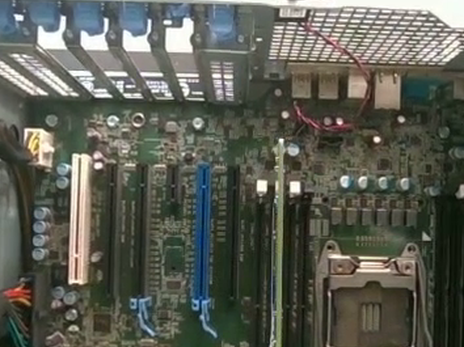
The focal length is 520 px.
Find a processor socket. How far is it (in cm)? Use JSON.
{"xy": [370, 296], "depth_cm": 35.1}
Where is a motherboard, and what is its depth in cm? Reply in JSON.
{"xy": [239, 253], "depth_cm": 35.0}
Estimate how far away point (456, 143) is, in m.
0.359
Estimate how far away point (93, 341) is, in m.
0.349
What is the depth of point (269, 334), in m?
0.349
